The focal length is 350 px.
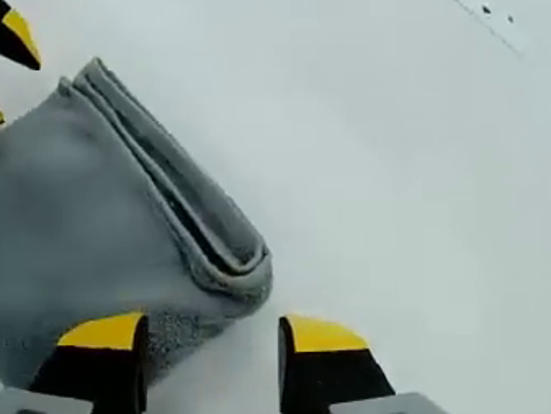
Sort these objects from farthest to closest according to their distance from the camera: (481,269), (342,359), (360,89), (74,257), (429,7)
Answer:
(429,7) > (360,89) > (481,269) > (74,257) > (342,359)

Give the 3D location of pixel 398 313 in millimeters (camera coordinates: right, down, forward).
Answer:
(73, 62, 185)

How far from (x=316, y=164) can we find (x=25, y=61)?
0.671ft

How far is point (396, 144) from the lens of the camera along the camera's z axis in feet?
0.699

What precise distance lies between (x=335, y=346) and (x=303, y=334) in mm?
11

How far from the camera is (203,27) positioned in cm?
23.8

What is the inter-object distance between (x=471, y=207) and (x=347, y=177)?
0.090 m

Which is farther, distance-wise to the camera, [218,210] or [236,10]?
[236,10]

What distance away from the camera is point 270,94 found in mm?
221

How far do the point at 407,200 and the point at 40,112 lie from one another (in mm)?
233

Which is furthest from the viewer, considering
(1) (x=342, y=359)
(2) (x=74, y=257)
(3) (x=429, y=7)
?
(3) (x=429, y=7)

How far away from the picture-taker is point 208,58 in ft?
0.752

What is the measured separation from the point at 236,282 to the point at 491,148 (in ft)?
0.663

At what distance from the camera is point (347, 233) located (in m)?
0.197

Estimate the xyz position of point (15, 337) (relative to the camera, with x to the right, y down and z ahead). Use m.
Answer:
(-0.118, 0.069, 0.122)

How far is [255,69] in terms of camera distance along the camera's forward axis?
227 millimetres

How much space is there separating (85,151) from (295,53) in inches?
6.24

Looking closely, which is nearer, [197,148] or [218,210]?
[218,210]

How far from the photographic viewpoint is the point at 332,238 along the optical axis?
0.196 m

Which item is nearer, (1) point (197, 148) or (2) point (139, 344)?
(2) point (139, 344)

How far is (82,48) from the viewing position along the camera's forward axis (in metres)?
0.233

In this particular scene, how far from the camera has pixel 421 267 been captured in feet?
0.632

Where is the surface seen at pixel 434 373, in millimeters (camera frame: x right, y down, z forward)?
(100, 101, 175)
